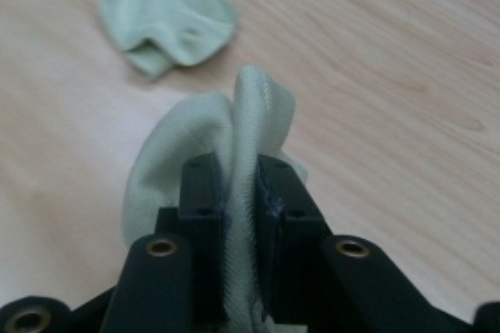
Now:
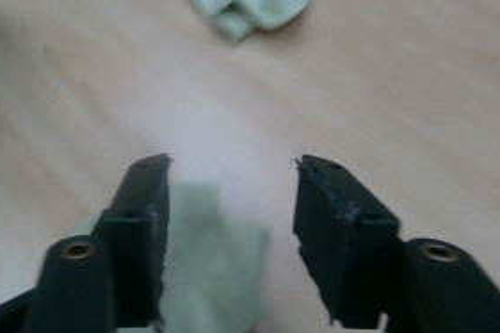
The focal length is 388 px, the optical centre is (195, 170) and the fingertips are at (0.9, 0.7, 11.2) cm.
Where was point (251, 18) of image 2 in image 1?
[169, 56]
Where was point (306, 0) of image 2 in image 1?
[227, 35]
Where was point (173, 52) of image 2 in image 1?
[83, 95]
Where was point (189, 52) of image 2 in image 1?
[103, 92]
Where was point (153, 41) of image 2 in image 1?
[62, 83]
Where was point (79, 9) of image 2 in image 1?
out of view
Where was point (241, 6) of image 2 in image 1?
[157, 43]
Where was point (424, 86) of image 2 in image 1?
[350, 123]
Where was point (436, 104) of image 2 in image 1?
[363, 142]
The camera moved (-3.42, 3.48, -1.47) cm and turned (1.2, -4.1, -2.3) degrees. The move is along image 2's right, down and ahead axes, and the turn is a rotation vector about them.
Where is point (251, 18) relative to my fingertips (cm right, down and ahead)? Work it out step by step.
Match in image 1: (169, 56)
Lens distortion: small
Corrected for the turn = (169, 56) rotated by (-1.2, 4.1, 2.3) degrees = (201, 65)
Shift in x = 201 - 251 = -50 px
Pixels from centre = 201 - 195 = 6 px
Depth = (focal length * move right - pixels from centre * move ahead) / shift = (388 * (-3.42) - 6 * (-1.47)) / (-50) = (-1326.96 - (-8.82)) / (-50) = -1318.14 / (-50) = 26.4 cm
Right of the camera = (x - centre x) * depth / focal length = (251 - 195) * 26.4 / 388 = 3.8 cm
Down from the camera = (y - centre y) * depth / focal length = (18 - 170) * 26.4 / 388 = -10.3 cm
From the fingertips = (right, down, depth) - fingertips = (3.8, -10.3, 26.4) - (0.9, 0.7, 11.2) = (2.9, -11.0, 15.2) cm
Between the fingers? no
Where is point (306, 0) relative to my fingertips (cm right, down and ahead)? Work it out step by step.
Match in image 1: (227, 35)
Lens distortion: small
Corrected for the turn = (227, 35) rotated by (-1.2, 4.1, 2.3) degrees = (260, 45)
Shift in x = 260 - 306 = -46 px
Pixels from centre = 260 - 195 = 65 px
Depth = (focal length * move right - pixels from centre * move ahead) / shift = (388 * (-3.42) - 65 * (-1.47)) / (-46) = (-1326.96 - (-95.55)) / (-46) = -1231.41 / (-46) = 26.8 cm
Right of the camera = (x - centre x) * depth / focal length = (306 - 195) * 26.8 / 388 = 7.7 cm
Down from the camera = (y - centre y) * depth / focal length = (0 - 170) * 26.8 / 388 = -11.7 cm
From the fingertips = (right, down, depth) - fingertips = (7.7, -11.7, 26.8) - (0.9, 0.7, 11.2) = (6.8, -12.4, 15.6) cm
Between the fingers? no
